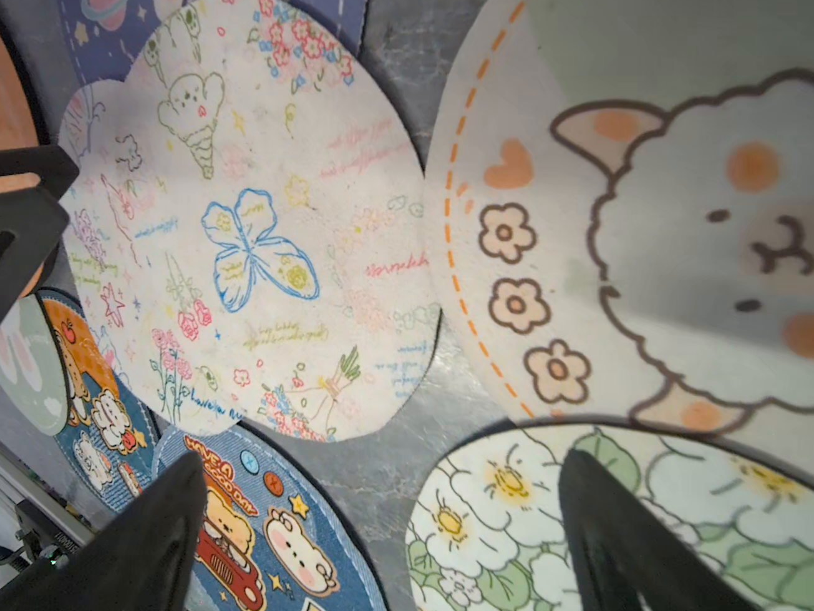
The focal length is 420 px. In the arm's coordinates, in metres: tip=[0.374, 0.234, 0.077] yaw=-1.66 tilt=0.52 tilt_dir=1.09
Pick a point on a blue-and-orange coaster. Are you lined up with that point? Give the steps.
Blue-and-orange coaster: pixel (280, 563)
Going straight down, the gripper lands at: (463, 354)
Error right in the picture ~ -0.099 m
Error up in the picture ~ -0.154 m
Picture right, in the arm's axes = (cos(yaw), sin(yaw)) = (cos(-1.66), sin(-1.66)) = (-0.089, -0.996)
Picture up, in the arm's axes = (-sin(yaw), cos(yaw)) = (0.996, -0.089)
Move = error right * picture right + error up * picture up = -0.099 * (-0.089, -0.996) + (-0.154) * (0.996, -0.089) = (-0.145, 0.112) m
Goal = tip + move = (0.374, 0.234) + (-0.145, 0.112) = (0.229, 0.346) m
Distance to move = sqrt((-0.145)**2 + 0.112**2) = 0.183 m
Lined up (within 0.02 m)? 0.183 >= 0.02, so no
